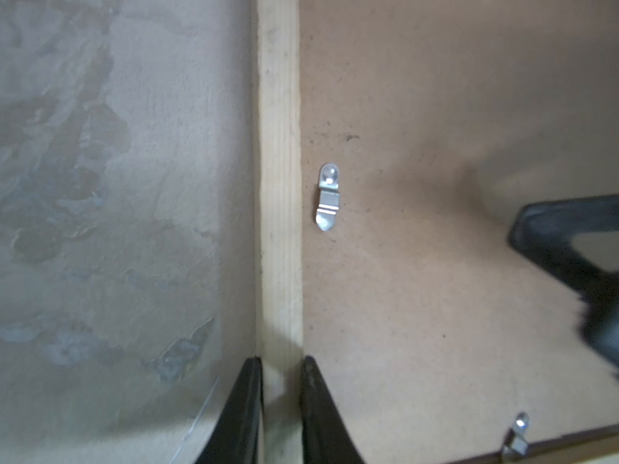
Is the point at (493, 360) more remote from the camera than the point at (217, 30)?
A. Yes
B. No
A
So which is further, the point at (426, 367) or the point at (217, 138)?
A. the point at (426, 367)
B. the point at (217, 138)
A
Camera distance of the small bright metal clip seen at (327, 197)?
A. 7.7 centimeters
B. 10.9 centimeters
B
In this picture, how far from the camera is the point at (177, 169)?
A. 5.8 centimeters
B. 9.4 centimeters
B
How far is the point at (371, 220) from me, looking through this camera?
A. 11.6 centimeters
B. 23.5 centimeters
A
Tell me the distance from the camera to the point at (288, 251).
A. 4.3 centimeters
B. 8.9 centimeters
B
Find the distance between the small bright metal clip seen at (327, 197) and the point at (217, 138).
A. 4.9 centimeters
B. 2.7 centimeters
A
